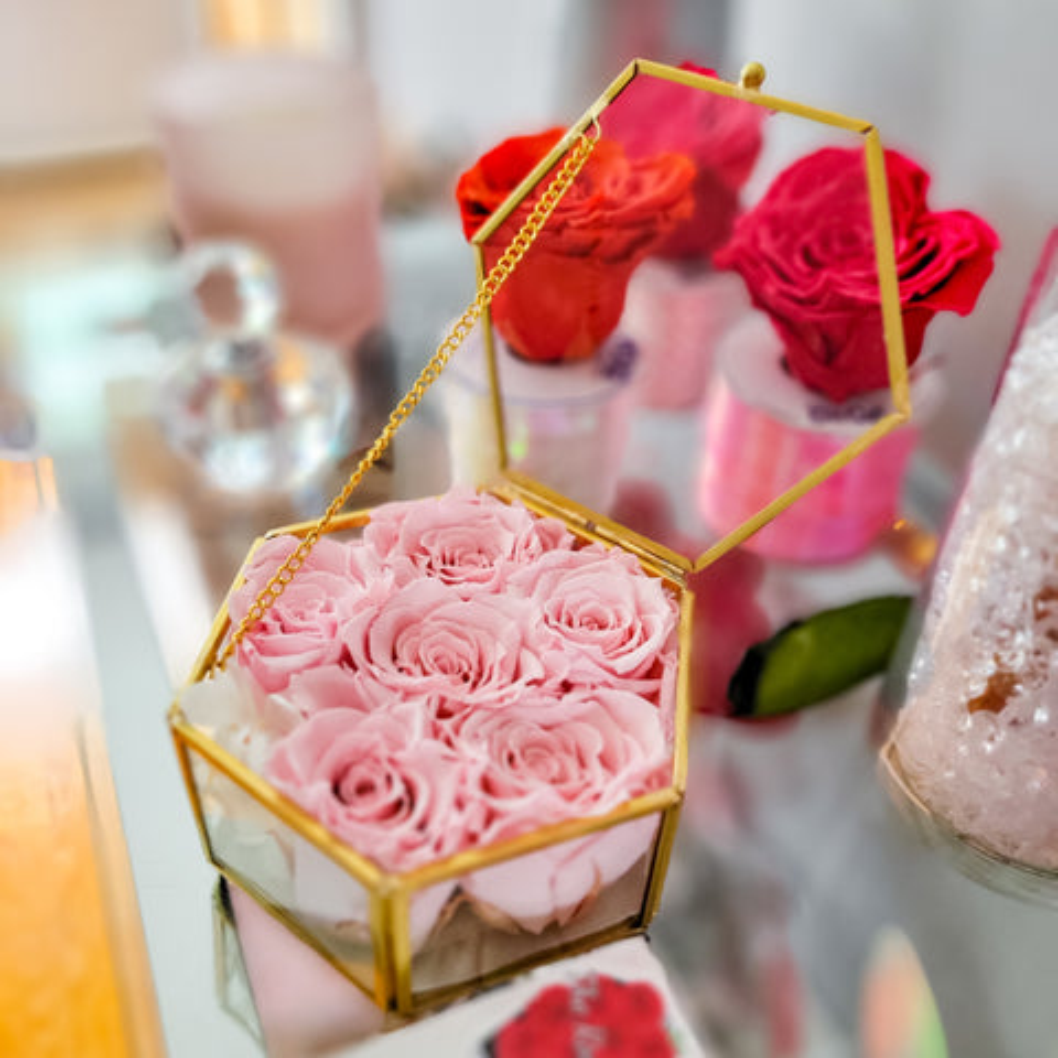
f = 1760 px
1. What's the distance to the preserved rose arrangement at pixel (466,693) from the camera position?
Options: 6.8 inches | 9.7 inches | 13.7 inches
13.7 inches
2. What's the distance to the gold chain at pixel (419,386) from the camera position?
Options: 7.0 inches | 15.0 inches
15.0 inches
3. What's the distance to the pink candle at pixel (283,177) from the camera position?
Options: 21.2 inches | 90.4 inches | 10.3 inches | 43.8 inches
21.2 inches
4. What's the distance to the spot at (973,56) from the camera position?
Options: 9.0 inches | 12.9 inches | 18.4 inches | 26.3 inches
18.4 inches
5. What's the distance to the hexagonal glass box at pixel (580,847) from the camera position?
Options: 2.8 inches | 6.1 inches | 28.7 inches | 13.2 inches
13.2 inches
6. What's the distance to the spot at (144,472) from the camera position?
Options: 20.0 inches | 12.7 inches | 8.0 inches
20.0 inches
